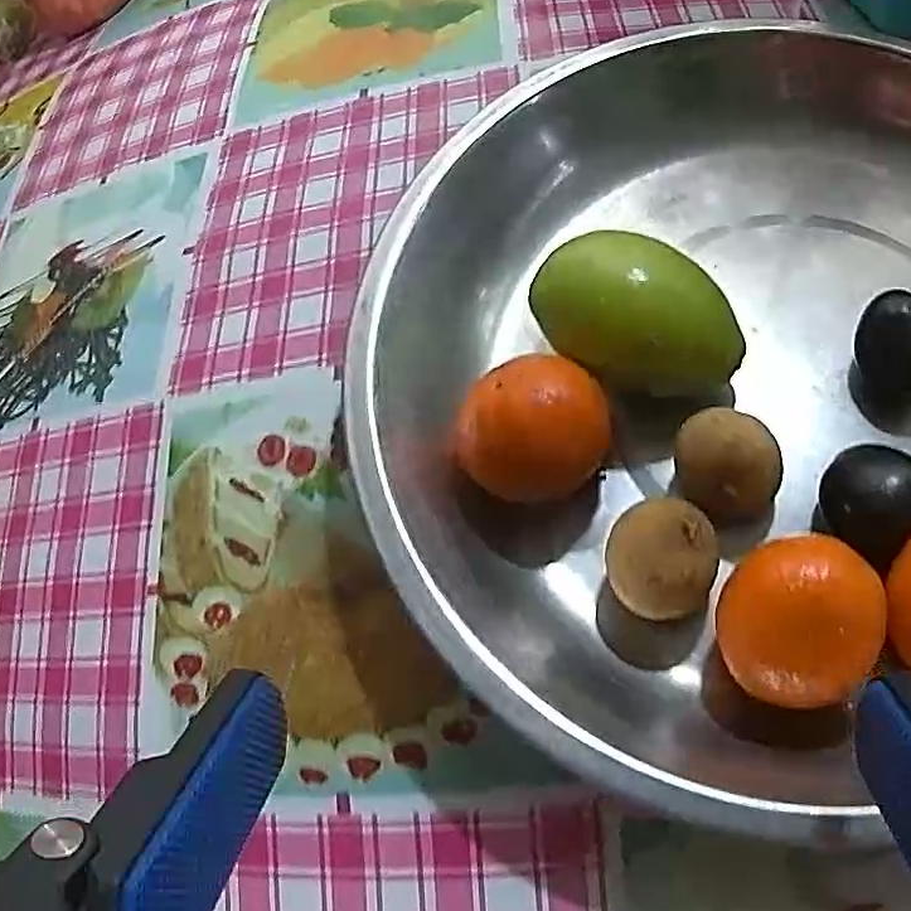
Suppose wrapping paper unrolled sideways across the frame reached the dropped orange seen at column 803, row 605 first and the green fruit seen at column 620, row 304 second. Which edge, right or left, did it start at?
Answer:
Right
Is the x-value of the dropped orange seen at column 803, row 605 larger than that of the green fruit seen at column 620, row 304 in the image?
Answer:
Yes
